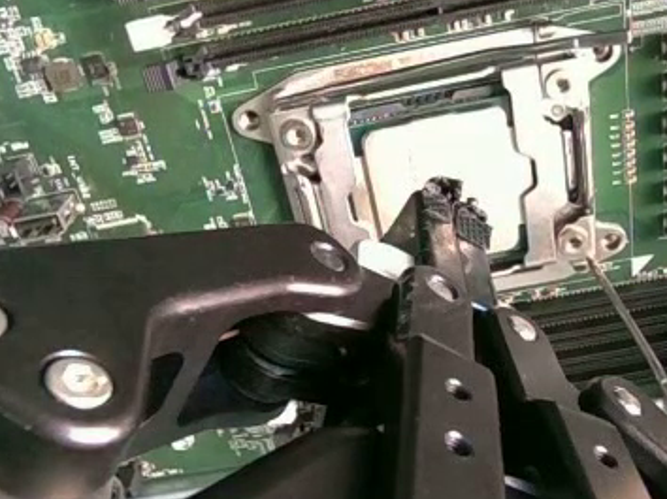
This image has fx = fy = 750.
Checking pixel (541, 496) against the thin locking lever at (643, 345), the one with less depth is pixel (541, 496).
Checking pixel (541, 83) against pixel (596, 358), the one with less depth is pixel (541, 83).
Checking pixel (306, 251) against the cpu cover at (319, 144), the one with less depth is pixel (306, 251).
